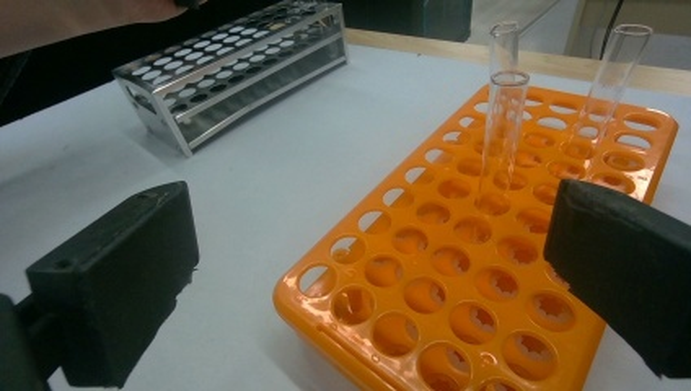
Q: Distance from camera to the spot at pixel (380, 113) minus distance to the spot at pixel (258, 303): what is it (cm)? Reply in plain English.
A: The front-to-back separation from the spot at pixel (258, 303) back to the spot at pixel (380, 113) is 14.5 cm.
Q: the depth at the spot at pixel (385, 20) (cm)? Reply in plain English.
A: The estimated depth of the spot at pixel (385, 20) from the camera is 149.2 cm.
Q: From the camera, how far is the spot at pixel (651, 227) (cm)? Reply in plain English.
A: The spot at pixel (651, 227) sits 6.2 cm from the camera.
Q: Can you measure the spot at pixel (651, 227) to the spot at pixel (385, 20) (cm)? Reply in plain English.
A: Going straight from the spot at pixel (651, 227) to the spot at pixel (385, 20) covers 161.7 cm.
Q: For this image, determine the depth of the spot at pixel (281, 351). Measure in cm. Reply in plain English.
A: The range from the camera to the spot at pixel (281, 351) is 19.6 cm.
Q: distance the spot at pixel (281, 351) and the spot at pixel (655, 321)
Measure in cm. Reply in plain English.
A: In the real scene, the spot at pixel (281, 351) and the spot at pixel (655, 321) are separated by 17.3 cm, point to point.
